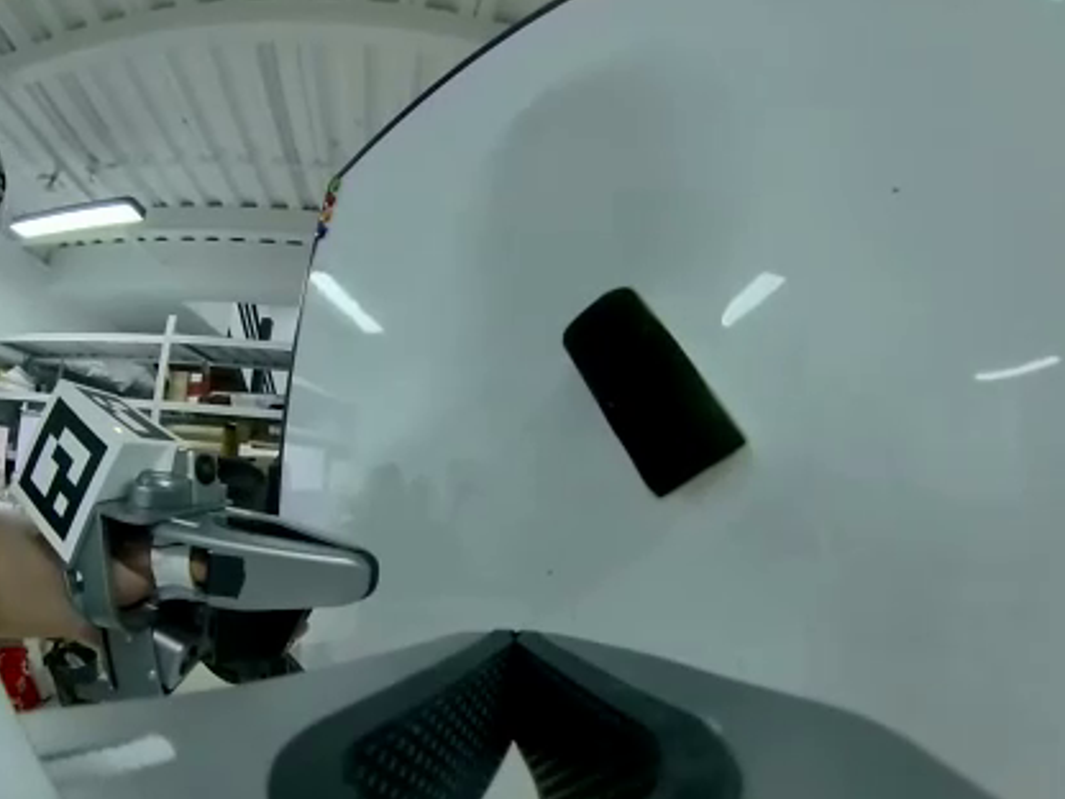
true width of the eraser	6.2 centimeters
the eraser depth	22.6 centimeters
